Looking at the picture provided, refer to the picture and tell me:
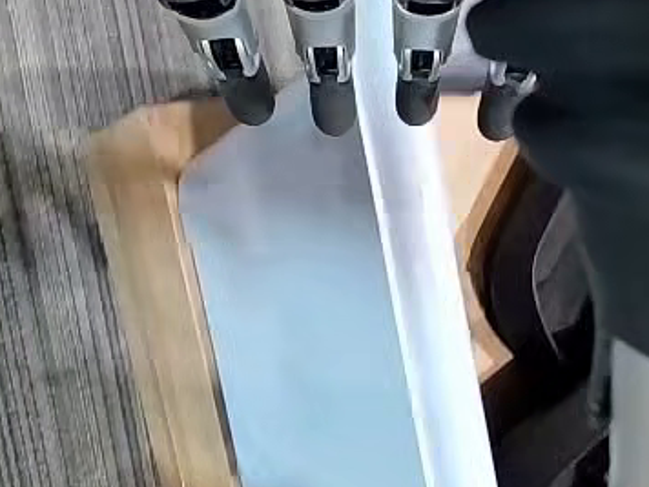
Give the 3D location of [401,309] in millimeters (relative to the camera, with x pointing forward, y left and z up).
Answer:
(202, -28, -24)

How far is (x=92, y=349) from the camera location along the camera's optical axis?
1.868 feet

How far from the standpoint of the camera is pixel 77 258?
0.565 m

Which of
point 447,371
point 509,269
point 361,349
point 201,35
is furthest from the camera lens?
point 509,269

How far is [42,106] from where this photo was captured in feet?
1.815

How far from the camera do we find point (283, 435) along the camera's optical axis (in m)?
0.371

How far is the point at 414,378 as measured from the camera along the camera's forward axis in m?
0.204

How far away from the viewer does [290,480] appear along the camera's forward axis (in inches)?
14.97

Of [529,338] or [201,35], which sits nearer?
[201,35]

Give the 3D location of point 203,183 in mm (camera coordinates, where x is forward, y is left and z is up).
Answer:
(424, 87, 44)

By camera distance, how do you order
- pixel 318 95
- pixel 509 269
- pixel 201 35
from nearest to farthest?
pixel 201 35, pixel 318 95, pixel 509 269

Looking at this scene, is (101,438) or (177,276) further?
(101,438)

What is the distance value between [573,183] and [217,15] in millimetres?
95

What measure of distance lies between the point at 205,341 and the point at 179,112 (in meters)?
0.183

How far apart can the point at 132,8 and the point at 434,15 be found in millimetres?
549

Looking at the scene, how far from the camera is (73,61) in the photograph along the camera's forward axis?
569 millimetres

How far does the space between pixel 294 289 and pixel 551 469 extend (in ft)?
0.516

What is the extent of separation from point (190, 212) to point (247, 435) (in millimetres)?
175

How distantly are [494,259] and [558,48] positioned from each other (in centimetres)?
29.7

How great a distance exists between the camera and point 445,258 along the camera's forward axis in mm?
201

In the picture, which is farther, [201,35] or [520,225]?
[520,225]

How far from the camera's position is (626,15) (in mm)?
47

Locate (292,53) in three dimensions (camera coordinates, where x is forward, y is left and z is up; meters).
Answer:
(0.709, 0.037, 0.234)
